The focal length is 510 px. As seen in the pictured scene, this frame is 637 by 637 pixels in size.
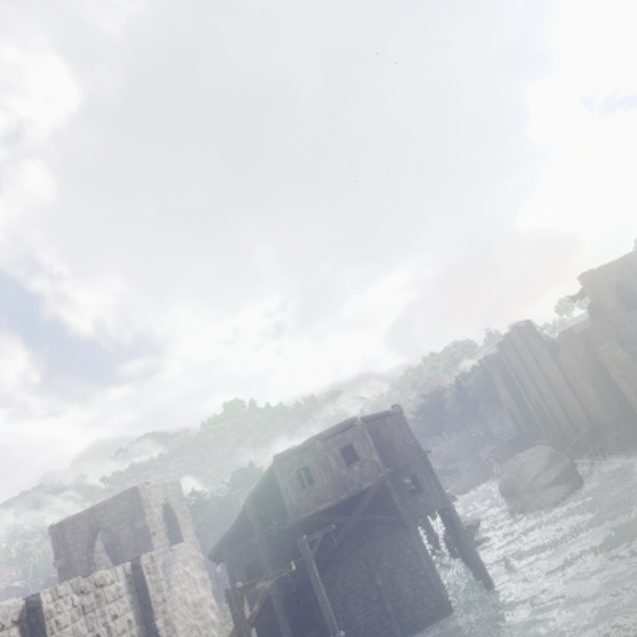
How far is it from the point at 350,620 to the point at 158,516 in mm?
16792

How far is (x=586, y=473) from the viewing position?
1568 inches

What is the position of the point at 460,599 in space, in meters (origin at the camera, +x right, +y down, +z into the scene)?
(7.82, 14.87, 28.10)

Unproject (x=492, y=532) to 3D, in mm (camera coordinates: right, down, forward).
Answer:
(13419, 16075, 38911)

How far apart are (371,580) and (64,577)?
20.9 metres

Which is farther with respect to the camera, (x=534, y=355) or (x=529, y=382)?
(x=529, y=382)

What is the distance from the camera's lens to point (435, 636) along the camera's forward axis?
2456cm

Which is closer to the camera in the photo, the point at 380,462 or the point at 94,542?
the point at 380,462

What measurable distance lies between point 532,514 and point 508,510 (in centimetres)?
562

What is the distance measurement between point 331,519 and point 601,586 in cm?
1207

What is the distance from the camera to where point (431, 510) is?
1053 inches

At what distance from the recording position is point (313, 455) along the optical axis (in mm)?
26257

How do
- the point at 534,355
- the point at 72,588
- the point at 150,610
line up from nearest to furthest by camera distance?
the point at 72,588
the point at 150,610
the point at 534,355

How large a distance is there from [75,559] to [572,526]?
30799mm

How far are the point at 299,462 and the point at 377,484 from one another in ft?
13.0

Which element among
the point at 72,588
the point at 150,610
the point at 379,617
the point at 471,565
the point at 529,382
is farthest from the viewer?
the point at 529,382

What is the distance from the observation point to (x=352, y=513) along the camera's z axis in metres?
27.1

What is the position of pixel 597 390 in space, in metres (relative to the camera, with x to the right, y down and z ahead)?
(23.77, 6.15, 40.97)

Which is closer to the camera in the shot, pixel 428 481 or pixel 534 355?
pixel 428 481

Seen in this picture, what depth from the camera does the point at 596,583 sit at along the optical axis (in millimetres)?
21134

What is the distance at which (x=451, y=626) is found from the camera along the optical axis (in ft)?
81.4

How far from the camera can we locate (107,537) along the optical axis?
52175 millimetres

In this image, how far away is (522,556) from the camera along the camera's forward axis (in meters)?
30.1
